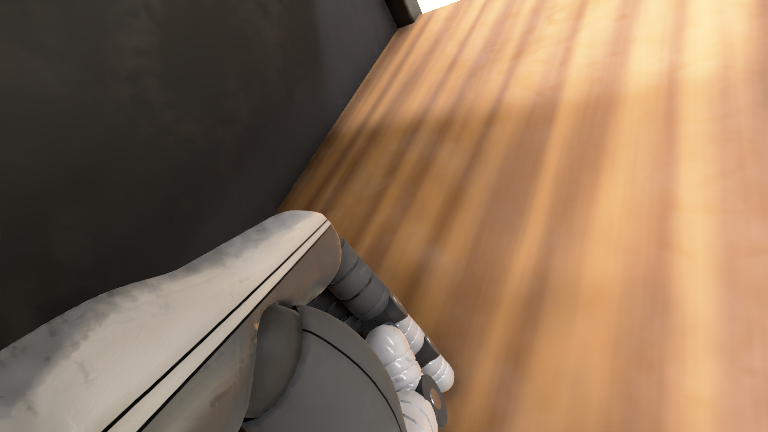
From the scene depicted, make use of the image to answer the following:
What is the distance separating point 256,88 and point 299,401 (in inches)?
16.53

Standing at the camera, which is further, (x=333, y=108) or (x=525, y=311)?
(x=333, y=108)

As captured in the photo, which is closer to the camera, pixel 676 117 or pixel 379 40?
pixel 676 117

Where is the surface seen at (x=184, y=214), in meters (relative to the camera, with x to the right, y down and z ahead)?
(-0.218, -0.002, 0.369)

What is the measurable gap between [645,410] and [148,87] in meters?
0.46

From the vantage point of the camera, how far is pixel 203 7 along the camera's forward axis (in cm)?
37.2

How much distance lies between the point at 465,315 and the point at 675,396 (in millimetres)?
116

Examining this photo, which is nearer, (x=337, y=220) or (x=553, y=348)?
(x=553, y=348)

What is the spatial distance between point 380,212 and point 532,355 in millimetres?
197

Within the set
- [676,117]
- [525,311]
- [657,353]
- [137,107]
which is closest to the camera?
[657,353]

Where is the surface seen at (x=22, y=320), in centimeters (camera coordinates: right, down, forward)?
(-29.6, 8.6, 27.7)

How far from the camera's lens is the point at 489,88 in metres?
0.39

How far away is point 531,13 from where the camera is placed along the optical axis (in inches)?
17.59

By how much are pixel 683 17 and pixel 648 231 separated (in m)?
0.24

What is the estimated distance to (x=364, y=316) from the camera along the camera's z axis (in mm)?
188

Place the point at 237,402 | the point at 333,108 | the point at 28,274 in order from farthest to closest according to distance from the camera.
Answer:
1. the point at 333,108
2. the point at 28,274
3. the point at 237,402

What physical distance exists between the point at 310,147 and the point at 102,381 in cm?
46.0

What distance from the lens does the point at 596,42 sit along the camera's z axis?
0.35 m

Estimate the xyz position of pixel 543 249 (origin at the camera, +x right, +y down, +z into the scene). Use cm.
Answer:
(11.6, 2.4, 24.5)

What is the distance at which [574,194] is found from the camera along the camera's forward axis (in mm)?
260

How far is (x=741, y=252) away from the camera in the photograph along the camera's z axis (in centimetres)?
18.9

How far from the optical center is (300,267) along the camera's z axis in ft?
0.41

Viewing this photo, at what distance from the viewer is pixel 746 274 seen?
182 mm
